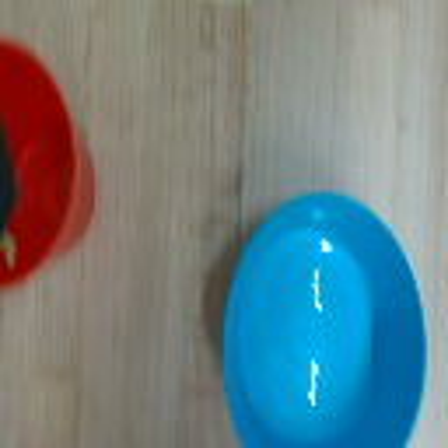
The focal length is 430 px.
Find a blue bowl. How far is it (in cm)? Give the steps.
Pixel: (327, 334)
Edge pixels: (225, 320), (421, 320)
Span in the image = 421 - 225 = 196 px
Actual span: about 12.1 cm
Distance from the camera = focal length * actual span / span in the image = 430 * 12.1 / 196 = 26.5 cm
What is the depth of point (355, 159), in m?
0.300
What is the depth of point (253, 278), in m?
0.288
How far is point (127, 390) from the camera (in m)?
0.292
